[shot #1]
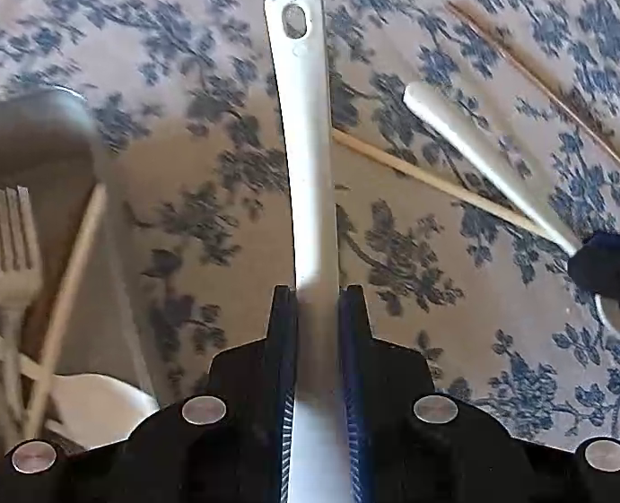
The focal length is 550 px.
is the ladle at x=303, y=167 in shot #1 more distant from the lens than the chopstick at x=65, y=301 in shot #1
No.
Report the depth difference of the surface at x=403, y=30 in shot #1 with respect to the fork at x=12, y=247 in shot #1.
~8.5 centimetres.
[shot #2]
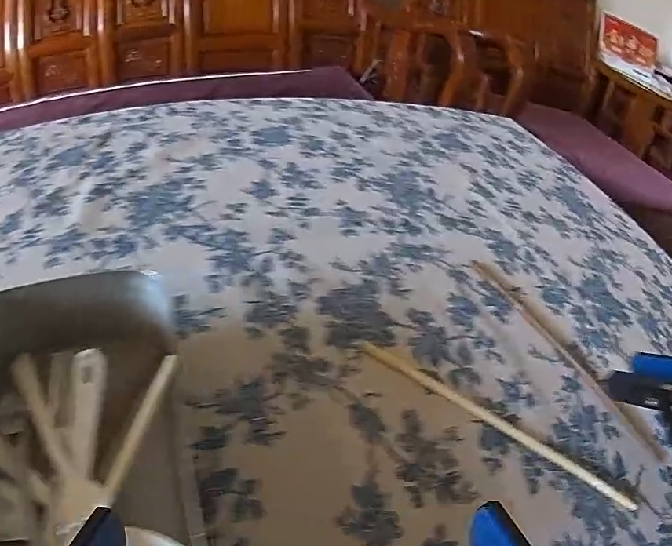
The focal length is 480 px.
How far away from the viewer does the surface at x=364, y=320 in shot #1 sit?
~11.3 centimetres.
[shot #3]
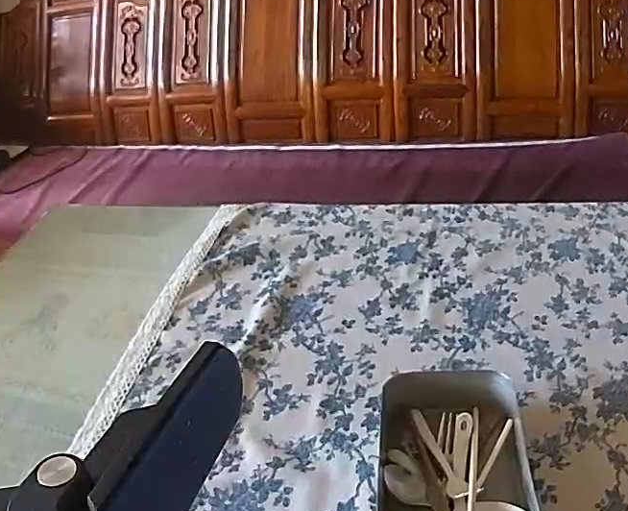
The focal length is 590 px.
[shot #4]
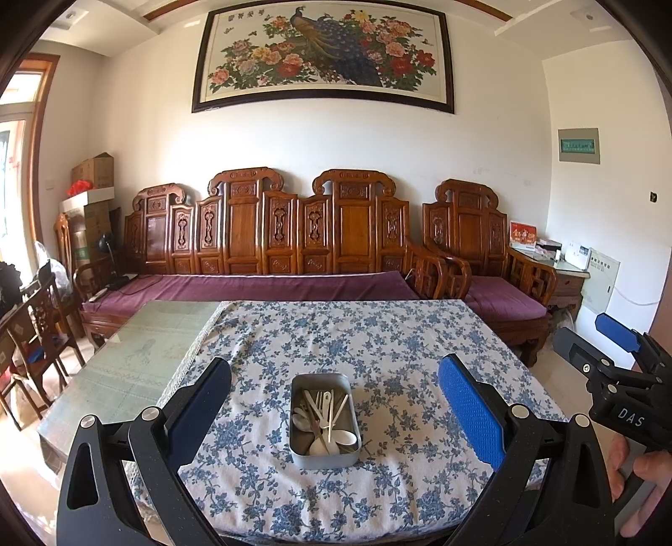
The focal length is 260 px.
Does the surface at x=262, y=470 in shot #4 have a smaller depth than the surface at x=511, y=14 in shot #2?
Yes.
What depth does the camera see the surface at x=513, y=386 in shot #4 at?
~53.4 centimetres.
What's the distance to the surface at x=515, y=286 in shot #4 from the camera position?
~148.2 centimetres.
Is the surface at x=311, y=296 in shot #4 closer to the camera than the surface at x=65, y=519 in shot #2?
No.
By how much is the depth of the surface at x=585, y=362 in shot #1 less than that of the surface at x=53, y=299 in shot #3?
60.4 centimetres.
